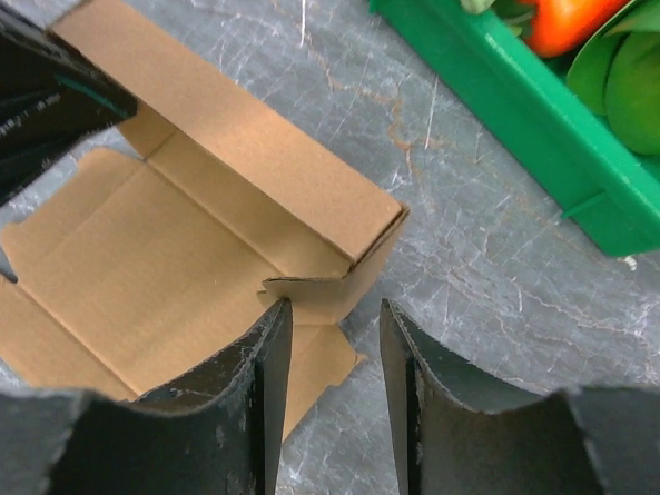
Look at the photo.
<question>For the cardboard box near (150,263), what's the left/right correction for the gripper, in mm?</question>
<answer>87 millimeters to the left</answer>
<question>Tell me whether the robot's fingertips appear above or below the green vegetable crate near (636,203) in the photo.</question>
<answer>Below</answer>
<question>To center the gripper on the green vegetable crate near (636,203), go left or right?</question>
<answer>Right</answer>
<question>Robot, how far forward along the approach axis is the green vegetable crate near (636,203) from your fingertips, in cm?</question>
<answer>4.1 centimeters</answer>
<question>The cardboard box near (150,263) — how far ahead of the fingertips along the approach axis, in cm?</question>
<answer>4.9 centimeters</answer>
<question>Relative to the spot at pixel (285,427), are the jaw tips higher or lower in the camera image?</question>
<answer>Higher</answer>
